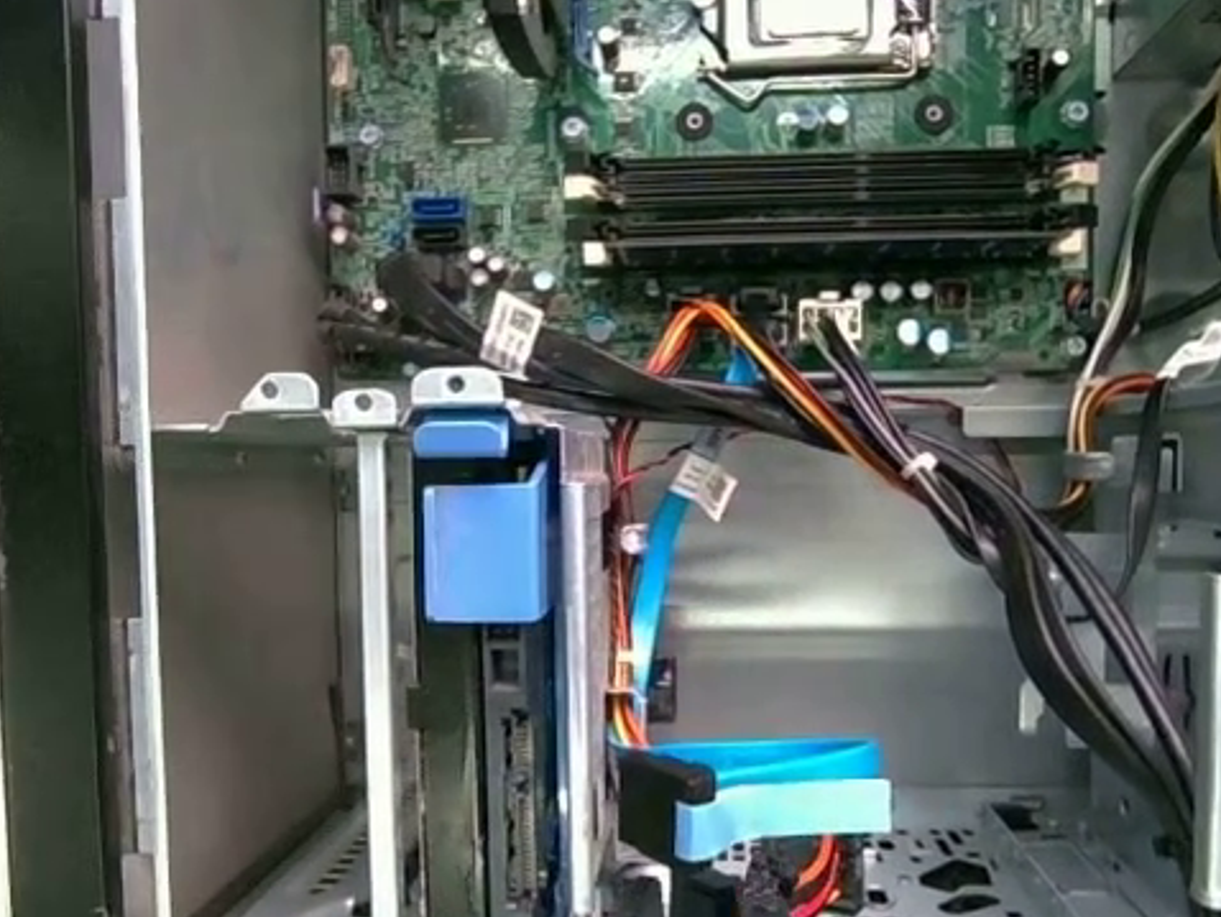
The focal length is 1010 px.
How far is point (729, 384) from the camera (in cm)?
27.5
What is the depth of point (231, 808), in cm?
25.6
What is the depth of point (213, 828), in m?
0.243
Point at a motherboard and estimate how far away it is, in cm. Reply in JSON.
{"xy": [619, 111], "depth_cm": 32.1}
